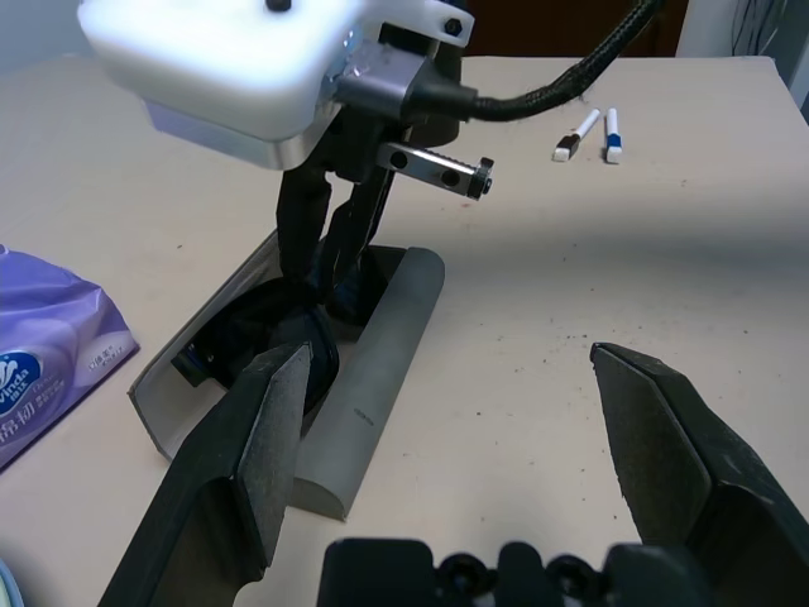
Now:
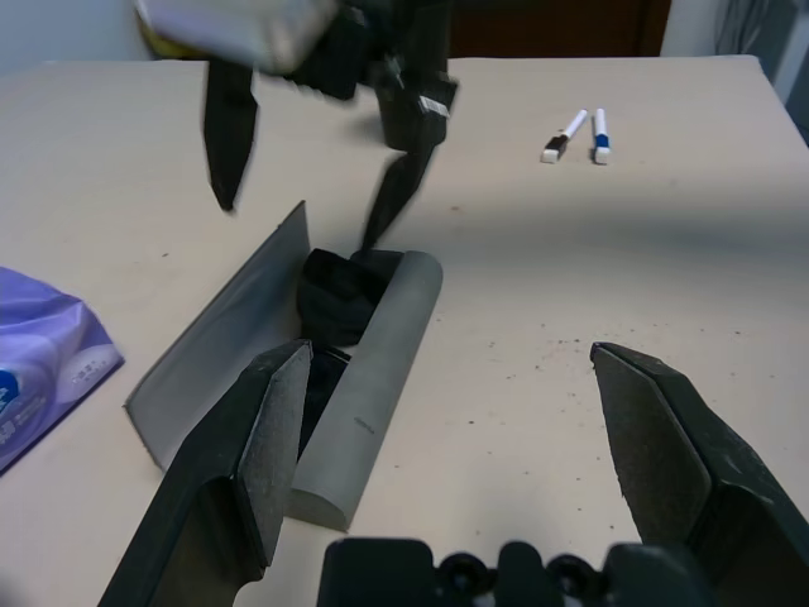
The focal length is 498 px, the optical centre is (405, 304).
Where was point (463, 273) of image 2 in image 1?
[473, 269]
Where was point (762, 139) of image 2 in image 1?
[776, 141]
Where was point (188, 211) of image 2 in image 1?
[203, 204]
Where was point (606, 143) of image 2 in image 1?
[618, 143]
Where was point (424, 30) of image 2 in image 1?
moved
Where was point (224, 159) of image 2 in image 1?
moved
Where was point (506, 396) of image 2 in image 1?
[513, 389]
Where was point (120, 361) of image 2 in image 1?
[136, 347]
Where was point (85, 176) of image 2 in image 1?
[102, 167]
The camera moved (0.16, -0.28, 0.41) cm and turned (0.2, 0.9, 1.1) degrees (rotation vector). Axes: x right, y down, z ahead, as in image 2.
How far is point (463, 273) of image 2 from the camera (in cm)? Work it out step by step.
Match in image 1: (473, 269)
Lens distortion: small
Corrected for the turn = (473, 269) rotated by (-0.2, -0.9, -1.1) degrees = (464, 270)
Shift in y = 270 - 273 = -3 px, too small to triangulate
Depth by eye ≈ 29.8 cm
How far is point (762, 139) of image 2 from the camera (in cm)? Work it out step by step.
Match in image 1: (776, 141)
Lens distortion: small
Corrected for the turn = (776, 141) rotated by (-0.2, -0.9, -1.1) degrees = (760, 138)
Shift in x = 760 - 762 = -2 px, too small to triangulate
Depth by eye ≈ 39.6 cm
